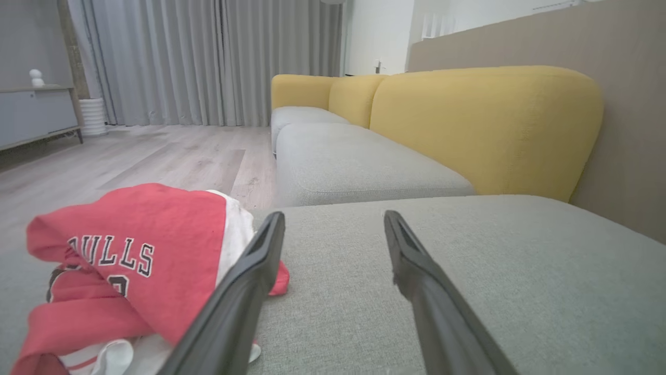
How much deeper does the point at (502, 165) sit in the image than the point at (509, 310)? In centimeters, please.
Measured from the camera, the point at (502, 165) sits behind the point at (509, 310) by 48.0 cm.

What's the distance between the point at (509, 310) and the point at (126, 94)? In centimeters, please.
Between the point at (509, 310) and the point at (126, 94), the distance is 413.9 cm.

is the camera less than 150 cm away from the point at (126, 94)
No.

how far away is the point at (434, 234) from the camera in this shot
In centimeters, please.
From the viewpoint of this photo, the point at (434, 234) is 36.8 cm away.

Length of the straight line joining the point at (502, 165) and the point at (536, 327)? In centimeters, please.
Straight-line distance, the point at (502, 165) to the point at (536, 327): 62.1 cm.

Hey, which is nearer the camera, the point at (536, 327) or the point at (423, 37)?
Between the point at (536, 327) and the point at (423, 37), the one more in the foreground is the point at (536, 327).

